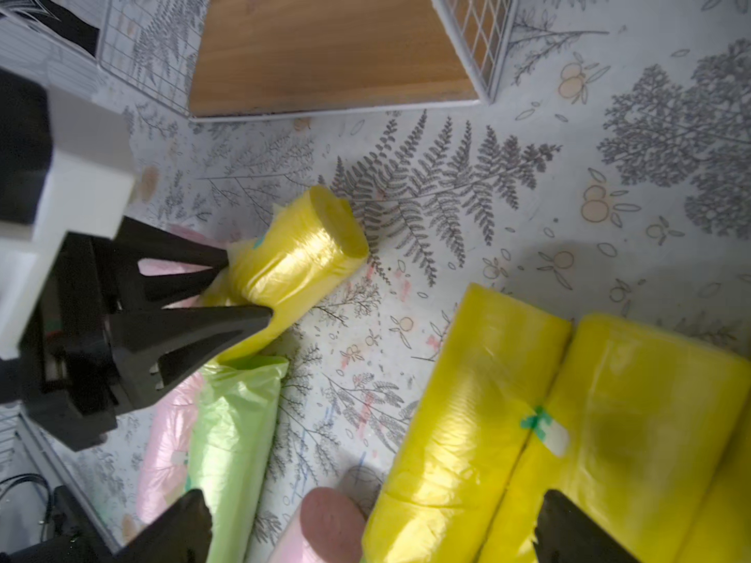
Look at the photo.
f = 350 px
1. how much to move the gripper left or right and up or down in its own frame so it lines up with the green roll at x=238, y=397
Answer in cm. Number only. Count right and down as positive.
-8.6, 5.6
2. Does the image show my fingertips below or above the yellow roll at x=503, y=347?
below
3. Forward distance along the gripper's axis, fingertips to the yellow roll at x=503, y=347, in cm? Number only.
5.4
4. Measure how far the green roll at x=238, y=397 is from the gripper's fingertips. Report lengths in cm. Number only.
15.1
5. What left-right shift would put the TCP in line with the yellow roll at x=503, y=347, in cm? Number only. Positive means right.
5.0
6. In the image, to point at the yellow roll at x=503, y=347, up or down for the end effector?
up
